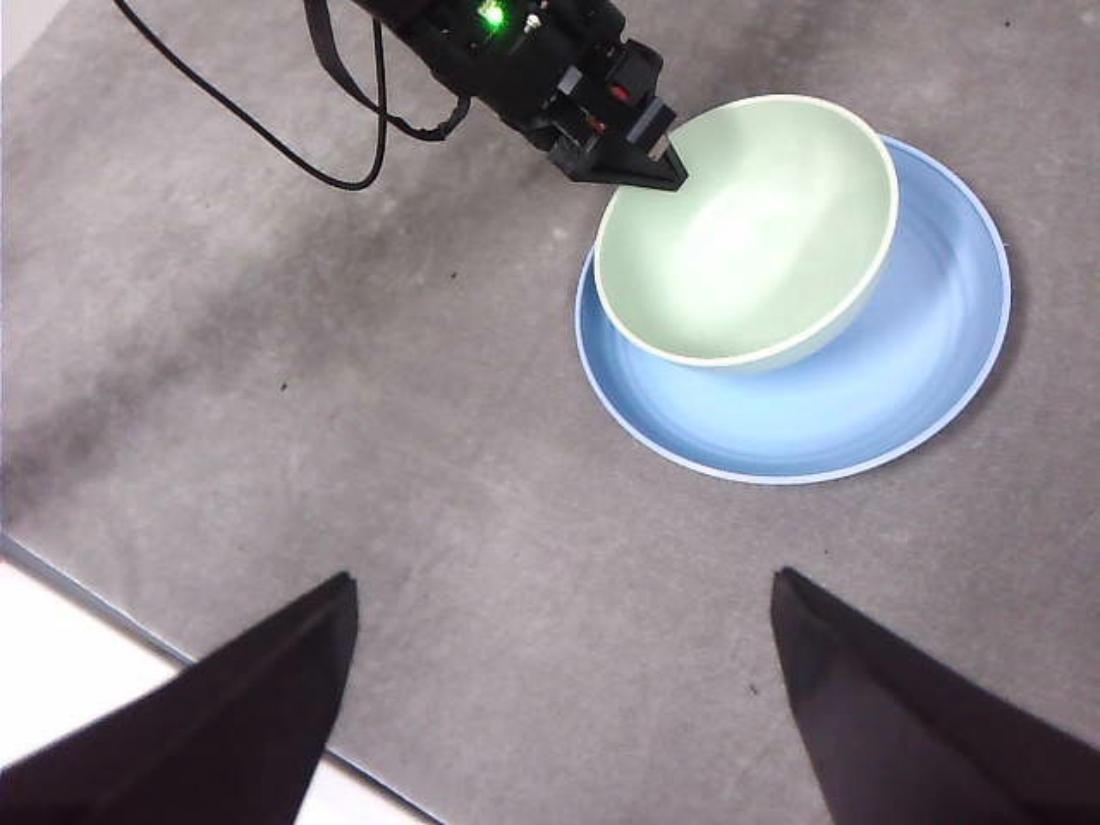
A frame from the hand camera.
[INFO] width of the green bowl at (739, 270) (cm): 14
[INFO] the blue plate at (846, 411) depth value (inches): 14
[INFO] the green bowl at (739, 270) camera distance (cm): 39
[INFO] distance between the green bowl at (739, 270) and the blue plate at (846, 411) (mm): 90
